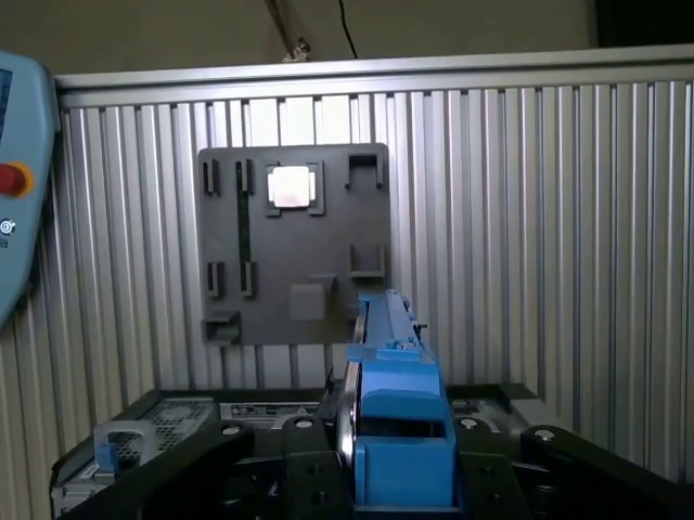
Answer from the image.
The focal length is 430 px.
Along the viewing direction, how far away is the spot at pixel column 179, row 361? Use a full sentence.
Along the camera's viewing axis, the spot at pixel column 179, row 361 is 480 millimeters out.
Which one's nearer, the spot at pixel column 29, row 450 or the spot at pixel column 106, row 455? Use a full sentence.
Between the spot at pixel column 29, row 450 and the spot at pixel column 106, row 455, the one that comes first in depth is the spot at pixel column 106, row 455.
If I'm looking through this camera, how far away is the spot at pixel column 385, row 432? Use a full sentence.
The scene depth at the spot at pixel column 385, row 432 is 108 millimeters.
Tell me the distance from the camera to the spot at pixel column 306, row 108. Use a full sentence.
Relative to the camera, the spot at pixel column 306, row 108 sits at a depth of 460 millimeters.
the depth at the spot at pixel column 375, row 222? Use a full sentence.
Relative to the camera, the spot at pixel column 375, row 222 sits at a depth of 460 millimeters.
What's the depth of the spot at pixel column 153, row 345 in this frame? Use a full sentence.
The spot at pixel column 153, row 345 lies at roughly 479 millimeters from the camera.
